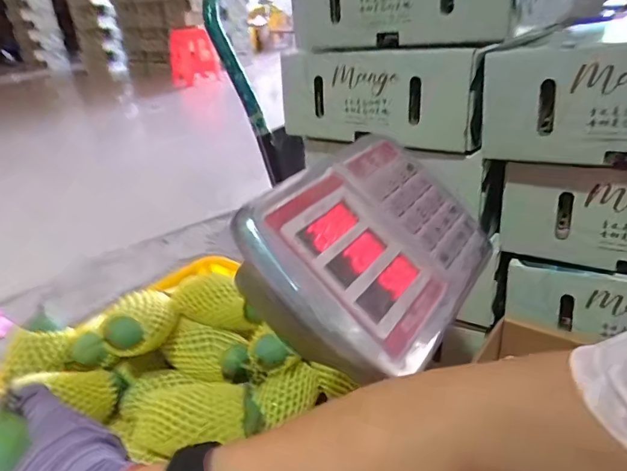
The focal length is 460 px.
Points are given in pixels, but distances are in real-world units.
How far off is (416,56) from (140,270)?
3.599ft

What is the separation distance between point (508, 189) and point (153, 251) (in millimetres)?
1185

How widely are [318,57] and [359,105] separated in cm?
8.6

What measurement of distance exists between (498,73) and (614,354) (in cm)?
41.2

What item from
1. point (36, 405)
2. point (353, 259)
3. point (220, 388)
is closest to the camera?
point (36, 405)

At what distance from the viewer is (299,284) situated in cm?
30.6

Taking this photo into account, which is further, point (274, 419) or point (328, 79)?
point (328, 79)

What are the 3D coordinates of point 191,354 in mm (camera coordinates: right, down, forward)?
(-154, 150, 586)

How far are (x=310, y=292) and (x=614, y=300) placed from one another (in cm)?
40.5

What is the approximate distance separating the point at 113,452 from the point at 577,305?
1.667ft

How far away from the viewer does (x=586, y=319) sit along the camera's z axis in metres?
0.54

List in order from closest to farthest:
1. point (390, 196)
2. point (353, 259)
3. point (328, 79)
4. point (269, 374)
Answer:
point (353, 259) < point (390, 196) < point (269, 374) < point (328, 79)

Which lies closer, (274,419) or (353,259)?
(353,259)

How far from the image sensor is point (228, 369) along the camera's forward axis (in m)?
0.57

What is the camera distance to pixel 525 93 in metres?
0.56

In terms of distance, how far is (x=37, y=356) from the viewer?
22.27 inches

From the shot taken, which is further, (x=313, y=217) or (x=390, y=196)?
(x=390, y=196)

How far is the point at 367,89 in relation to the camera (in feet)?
1.97

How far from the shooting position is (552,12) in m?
0.73

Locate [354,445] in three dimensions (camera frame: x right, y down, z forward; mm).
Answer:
(20, 103, 228)

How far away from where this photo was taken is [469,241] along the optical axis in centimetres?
42.5

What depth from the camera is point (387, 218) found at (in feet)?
1.28

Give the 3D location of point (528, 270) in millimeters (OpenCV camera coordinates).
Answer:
(260, 42, 563)
